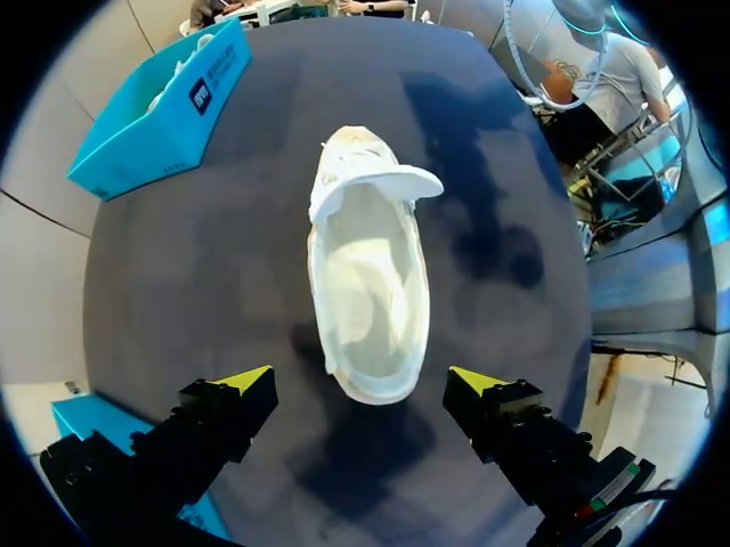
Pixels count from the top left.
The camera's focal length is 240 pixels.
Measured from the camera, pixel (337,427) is 23.6 centimeters away.
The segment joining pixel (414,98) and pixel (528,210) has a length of 26.5 centimeters.
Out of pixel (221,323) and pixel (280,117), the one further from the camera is pixel (280,117).
